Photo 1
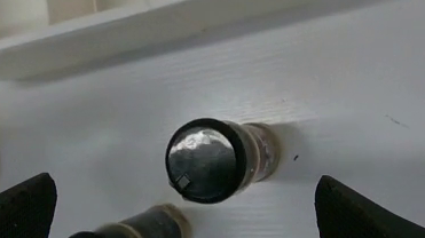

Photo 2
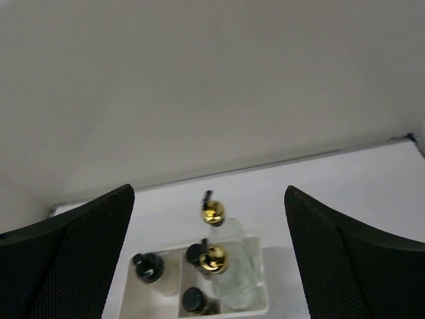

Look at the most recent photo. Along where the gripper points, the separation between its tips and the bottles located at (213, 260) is 3.2 centimetres.
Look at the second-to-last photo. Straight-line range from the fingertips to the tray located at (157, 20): 14.2 centimetres.
